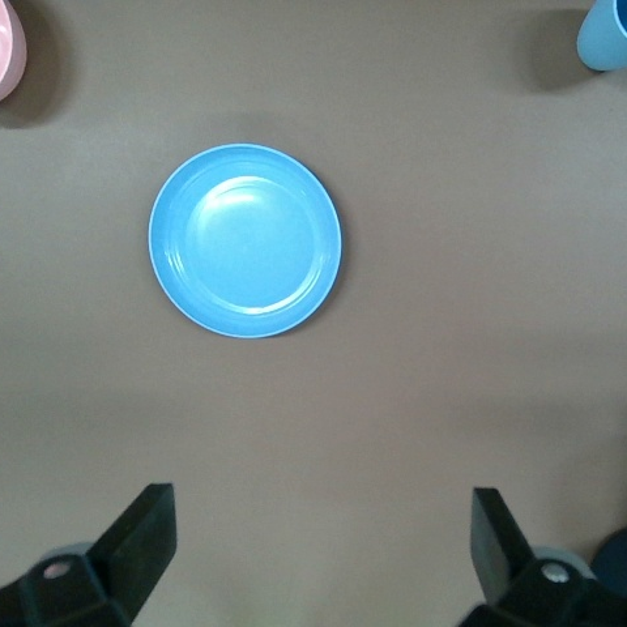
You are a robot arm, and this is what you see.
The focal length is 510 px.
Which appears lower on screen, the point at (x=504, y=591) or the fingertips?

the point at (x=504, y=591)

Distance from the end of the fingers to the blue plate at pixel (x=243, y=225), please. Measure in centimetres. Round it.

~42 centimetres

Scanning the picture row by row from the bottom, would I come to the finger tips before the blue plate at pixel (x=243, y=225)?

yes

